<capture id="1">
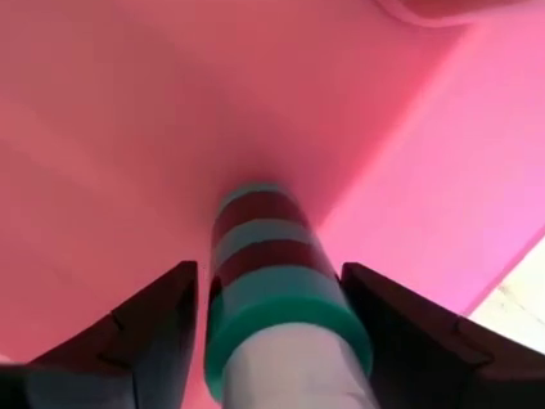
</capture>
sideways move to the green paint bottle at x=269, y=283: Left 0.004 metres
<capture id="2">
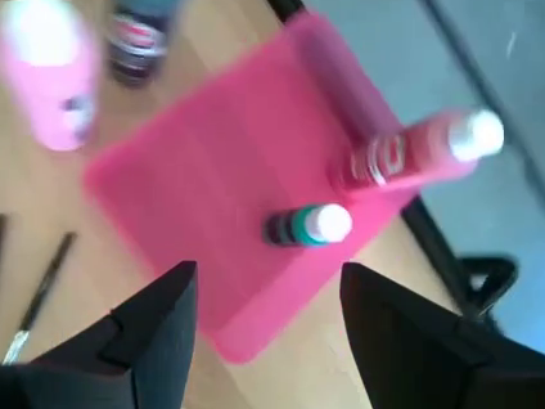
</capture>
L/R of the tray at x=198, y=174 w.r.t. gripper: Left
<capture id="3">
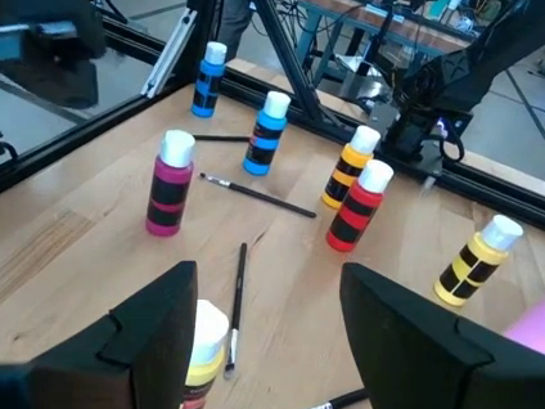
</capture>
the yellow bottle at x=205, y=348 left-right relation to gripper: Left
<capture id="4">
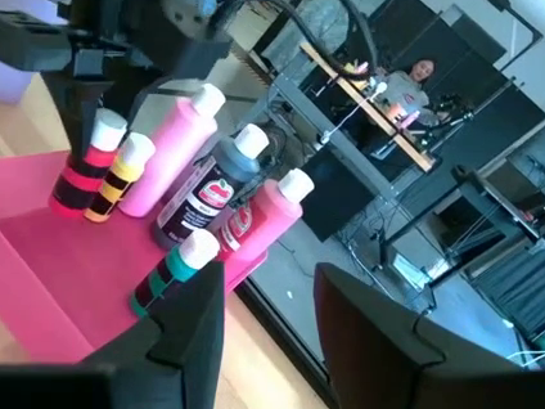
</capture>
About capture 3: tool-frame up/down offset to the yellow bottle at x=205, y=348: Down 0.086 metres
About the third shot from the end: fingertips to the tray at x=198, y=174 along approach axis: 0.272 metres
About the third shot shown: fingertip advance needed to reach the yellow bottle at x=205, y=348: 0.079 metres
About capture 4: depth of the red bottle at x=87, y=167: 0.332 metres
